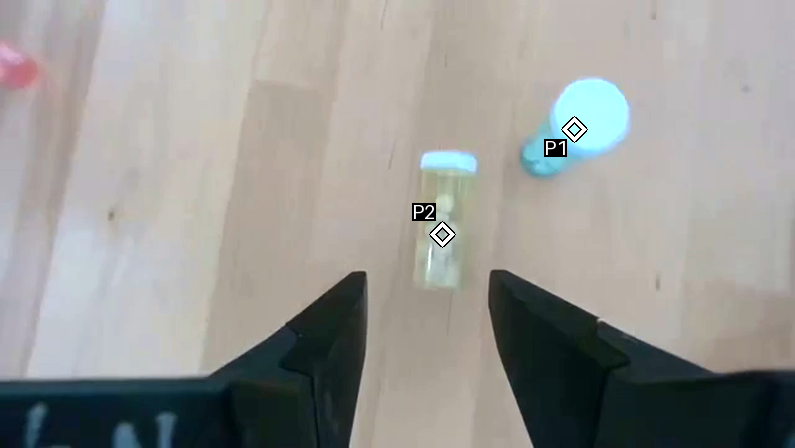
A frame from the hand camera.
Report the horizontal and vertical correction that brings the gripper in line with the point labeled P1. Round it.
I'd say 5 cm right and 4 cm up.
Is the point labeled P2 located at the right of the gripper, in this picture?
yes
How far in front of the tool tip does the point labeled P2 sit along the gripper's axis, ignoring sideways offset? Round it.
9 cm or so.
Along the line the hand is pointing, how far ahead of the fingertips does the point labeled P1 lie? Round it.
That'd be 5 cm.
